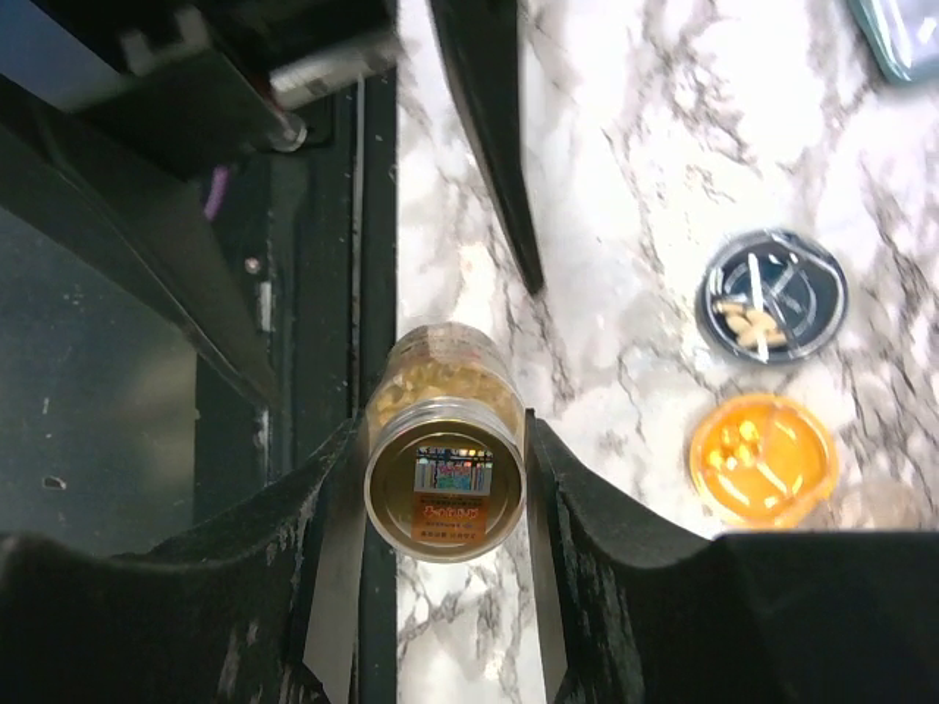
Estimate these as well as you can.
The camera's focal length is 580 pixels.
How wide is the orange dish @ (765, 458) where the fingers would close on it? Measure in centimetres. My estimate is 7.2 cm.
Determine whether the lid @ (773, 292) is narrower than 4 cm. no
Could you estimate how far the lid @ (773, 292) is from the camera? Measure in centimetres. Approximately 32.1 cm.
